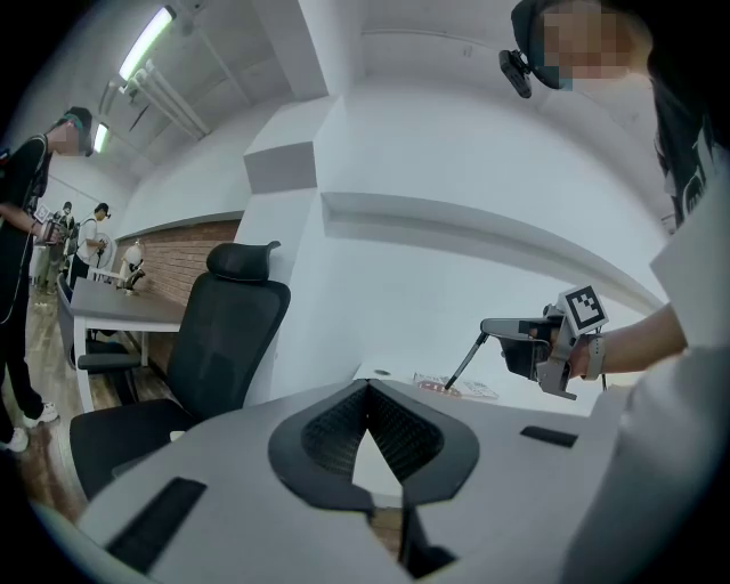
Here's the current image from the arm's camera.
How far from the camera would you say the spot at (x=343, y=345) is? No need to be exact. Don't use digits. seventy-six centimetres
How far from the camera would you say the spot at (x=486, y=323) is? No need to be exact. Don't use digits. twenty-four centimetres
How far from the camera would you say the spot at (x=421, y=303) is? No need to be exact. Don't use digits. seventy-five centimetres
